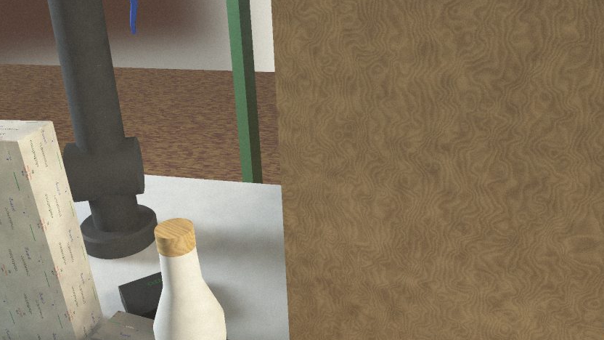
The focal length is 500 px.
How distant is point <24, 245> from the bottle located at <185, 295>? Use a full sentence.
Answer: Measured point to point, the bottle located at <185, 295> and point <24, 245> are 243 millimeters apart.
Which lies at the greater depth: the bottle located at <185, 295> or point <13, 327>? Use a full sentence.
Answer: Comparing point <13, 327> and the bottle located at <185, 295>, the more distant object is point <13, 327>.
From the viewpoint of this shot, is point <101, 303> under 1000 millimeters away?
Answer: yes
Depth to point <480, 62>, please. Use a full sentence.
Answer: The estimated depth of point <480, 62> from the camera is 274 millimeters.
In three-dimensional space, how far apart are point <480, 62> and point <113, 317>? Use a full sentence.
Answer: The straight-line distance between point <480, 62> and point <113, 317> is 502 millimeters.
